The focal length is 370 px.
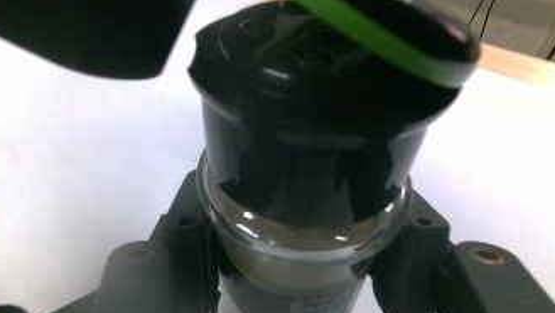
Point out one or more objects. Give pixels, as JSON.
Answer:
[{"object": "small glass jar", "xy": [296, 305]}]

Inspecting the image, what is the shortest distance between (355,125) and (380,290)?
0.050m

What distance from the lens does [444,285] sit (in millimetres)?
68

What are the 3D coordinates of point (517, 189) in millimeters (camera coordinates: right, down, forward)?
(117, 16, 185)

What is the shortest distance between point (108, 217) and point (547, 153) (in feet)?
0.746

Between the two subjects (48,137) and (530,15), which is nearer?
(48,137)

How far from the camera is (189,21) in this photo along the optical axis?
0.316m

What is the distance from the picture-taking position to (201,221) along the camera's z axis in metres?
0.071

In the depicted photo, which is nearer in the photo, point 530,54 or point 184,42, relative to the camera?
point 184,42

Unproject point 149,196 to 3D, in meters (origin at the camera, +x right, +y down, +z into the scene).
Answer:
(-0.060, 0.019, 0.167)

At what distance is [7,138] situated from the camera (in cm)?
19.1

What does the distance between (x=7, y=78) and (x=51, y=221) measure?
5.66 inches

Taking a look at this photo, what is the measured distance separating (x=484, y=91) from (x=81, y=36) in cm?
26.5

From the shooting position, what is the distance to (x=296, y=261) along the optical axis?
60 mm

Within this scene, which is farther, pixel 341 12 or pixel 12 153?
pixel 12 153

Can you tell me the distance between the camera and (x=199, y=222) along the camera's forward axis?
7.1 cm

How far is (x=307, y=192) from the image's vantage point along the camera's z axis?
5.5 centimetres

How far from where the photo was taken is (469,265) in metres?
0.065
